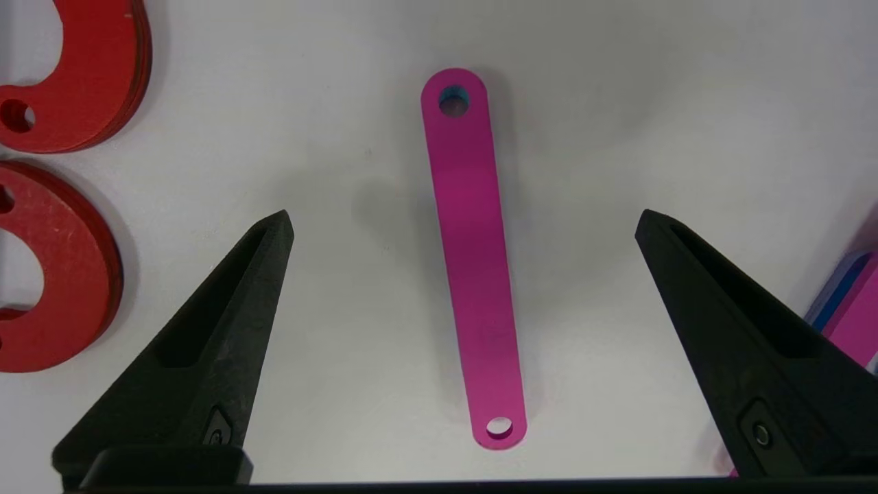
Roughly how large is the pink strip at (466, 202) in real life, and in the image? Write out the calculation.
Physical span: about 12.9 cm
Opposite edges: (450, 68), (497, 448)
Span in the image = sqrt((497 - 450)^2 + (448 - 68)^2) = 383 px
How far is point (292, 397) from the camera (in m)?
0.165
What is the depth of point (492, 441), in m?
0.157
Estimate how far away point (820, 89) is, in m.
0.147
